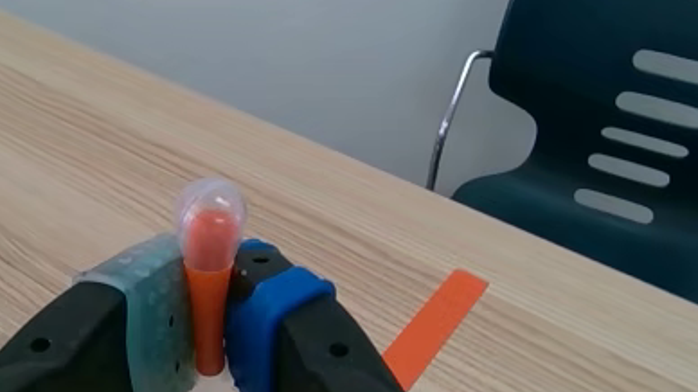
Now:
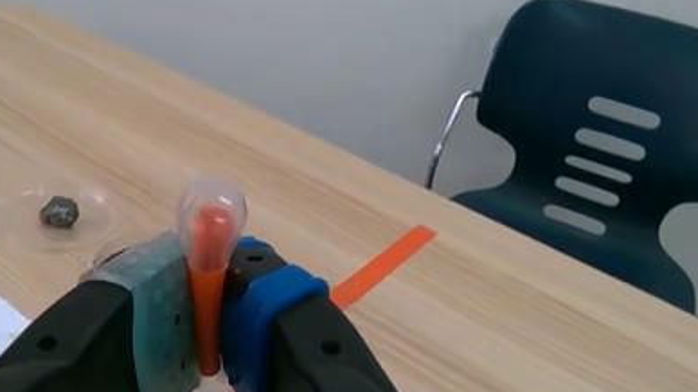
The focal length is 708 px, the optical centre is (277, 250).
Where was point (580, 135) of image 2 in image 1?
[622, 101]
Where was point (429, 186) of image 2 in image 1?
[431, 182]
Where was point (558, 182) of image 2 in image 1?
[592, 160]
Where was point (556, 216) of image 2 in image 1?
[590, 203]
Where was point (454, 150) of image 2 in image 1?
[460, 127]
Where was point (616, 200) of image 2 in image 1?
[667, 179]
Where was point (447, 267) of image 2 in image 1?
[513, 351]
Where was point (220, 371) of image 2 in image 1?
on the gripper
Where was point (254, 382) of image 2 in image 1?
on the gripper
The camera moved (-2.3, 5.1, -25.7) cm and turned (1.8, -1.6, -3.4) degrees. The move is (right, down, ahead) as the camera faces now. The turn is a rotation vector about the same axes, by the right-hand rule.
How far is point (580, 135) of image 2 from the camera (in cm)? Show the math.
Same point in image 1: (622, 101)
Lens distortion: small
With the camera's turn undone = (622, 101) rotated by (-1.8, 1.6, 3.4) degrees = (652, 144)
Parallax in x = 652 - 580 = 72 px
Pixels from centre = 652 - 277 = 375 px
Depth = (focal length * move right - pixels from centre * move ahead) / parallax = (708 * (-2.3) - 375 * (-25.7)) / 72 = (-1628.4 - (-9637.5)) / 72 = 8009.1 / 72 = 111.2 cm
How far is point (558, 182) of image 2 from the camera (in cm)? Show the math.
Same point in image 1: (592, 160)
Lens distortion: small
With the camera's turn undone = (592, 160) rotated by (-1.8, 1.6, 3.4) degrees = (619, 201)
Parallax in x = 619 - 558 = 61 px
Pixels from centre = 619 - 277 = 342 px
Depth = (focal length * move right - pixels from centre * move ahead) / parallax = (708 * (-2.3) - 342 * (-25.7)) / 61 = (-1628.4 - (-8789.4)) / 61 = 7161 / 61 = 117.4 cm
